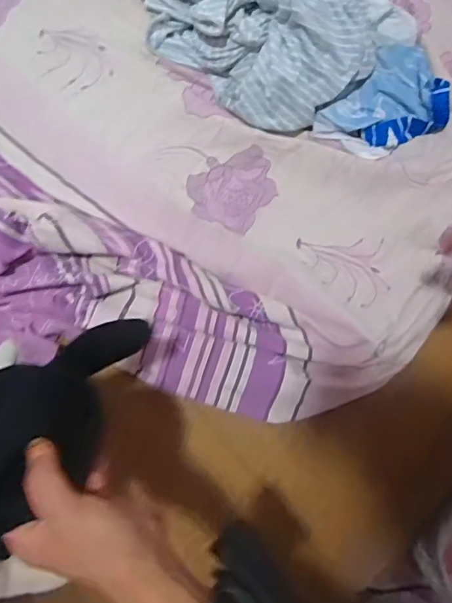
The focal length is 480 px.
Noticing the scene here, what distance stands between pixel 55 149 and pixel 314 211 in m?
0.42

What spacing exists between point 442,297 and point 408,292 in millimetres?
50

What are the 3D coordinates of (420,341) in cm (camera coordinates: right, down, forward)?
(27.2, 4.4, 69.8)

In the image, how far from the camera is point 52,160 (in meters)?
0.73

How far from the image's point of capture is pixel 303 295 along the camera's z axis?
690 mm

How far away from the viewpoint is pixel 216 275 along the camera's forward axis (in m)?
0.69

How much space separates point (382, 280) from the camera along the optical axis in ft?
2.36

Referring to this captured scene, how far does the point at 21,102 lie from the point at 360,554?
81.8 centimetres

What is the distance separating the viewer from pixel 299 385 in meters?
0.66

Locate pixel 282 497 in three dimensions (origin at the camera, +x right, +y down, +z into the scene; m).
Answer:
(0.071, 0.236, 0.677)

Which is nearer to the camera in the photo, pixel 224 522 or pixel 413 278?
pixel 224 522

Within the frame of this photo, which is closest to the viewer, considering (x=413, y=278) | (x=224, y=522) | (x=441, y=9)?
(x=224, y=522)

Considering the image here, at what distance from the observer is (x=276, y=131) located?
0.74 meters

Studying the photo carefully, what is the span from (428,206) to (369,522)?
0.45 metres

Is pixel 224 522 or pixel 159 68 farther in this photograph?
pixel 159 68

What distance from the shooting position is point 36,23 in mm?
776

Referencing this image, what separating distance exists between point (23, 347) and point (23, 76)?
0.46m

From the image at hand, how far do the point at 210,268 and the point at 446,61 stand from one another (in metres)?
0.59

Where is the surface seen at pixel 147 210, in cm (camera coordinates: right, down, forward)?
(-12.1, -14.9, 72.6)

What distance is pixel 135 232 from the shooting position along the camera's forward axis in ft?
2.30

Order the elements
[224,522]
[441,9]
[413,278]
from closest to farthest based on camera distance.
[224,522] → [413,278] → [441,9]

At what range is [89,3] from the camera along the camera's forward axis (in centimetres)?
79.1
